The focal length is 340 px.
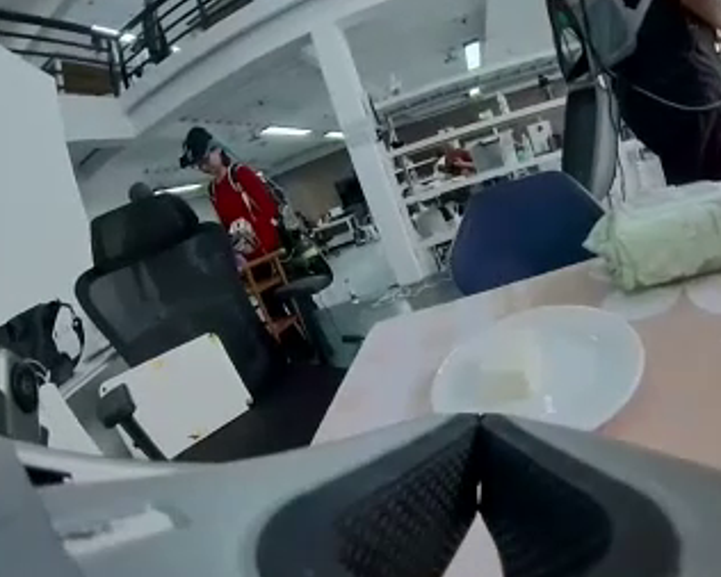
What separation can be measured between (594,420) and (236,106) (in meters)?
4.51

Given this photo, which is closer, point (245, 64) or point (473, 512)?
point (473, 512)

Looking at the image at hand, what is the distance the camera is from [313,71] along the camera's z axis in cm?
341.6

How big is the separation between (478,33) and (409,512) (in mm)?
4333

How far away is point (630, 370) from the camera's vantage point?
0.17m

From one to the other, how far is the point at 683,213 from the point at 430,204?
2.97m

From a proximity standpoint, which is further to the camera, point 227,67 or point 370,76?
point 370,76

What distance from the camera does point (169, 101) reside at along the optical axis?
119.44 inches

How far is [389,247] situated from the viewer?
289.5 cm

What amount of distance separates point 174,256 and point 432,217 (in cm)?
233.5

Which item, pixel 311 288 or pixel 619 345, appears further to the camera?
pixel 311 288

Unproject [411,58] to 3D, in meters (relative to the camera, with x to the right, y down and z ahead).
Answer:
(0.426, -2.545, 3.342)

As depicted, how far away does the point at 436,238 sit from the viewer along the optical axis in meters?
2.95

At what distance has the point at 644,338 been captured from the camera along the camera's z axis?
18.2cm

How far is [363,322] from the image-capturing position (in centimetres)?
271.2

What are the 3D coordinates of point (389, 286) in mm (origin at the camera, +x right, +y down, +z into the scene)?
(258, -18, 3249)

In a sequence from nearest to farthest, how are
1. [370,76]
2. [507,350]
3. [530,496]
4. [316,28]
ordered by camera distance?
[530,496]
[507,350]
[316,28]
[370,76]

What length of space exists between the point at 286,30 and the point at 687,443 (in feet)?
10.77

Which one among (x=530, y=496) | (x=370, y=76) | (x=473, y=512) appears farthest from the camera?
(x=370, y=76)

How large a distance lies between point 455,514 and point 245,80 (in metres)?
3.83

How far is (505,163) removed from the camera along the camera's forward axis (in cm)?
243.2

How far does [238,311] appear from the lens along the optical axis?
1.16 meters

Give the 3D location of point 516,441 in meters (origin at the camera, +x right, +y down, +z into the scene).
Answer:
(0.039, 0.043, 0.084)
